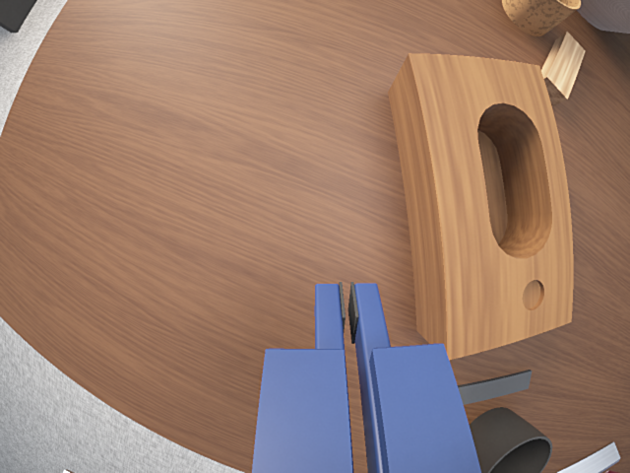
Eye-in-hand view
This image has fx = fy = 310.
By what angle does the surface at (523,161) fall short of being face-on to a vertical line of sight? Approx. 90°.
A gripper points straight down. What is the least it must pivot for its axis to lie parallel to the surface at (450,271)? Approx. 88°.
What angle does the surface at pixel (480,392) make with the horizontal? Approx. 0°.
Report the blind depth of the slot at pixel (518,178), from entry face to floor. Approx. 5 centimetres.
